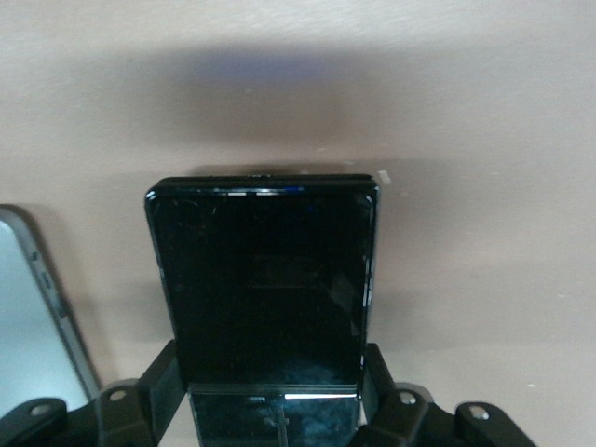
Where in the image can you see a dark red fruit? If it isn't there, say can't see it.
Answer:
can't see it
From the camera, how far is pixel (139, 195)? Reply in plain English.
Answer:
Pixel (139, 195) lies at roughly 0.138 metres from the camera.
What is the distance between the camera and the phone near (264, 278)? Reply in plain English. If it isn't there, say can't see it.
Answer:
From the viewpoint of this photo, the phone near (264, 278) is 0.121 metres away.
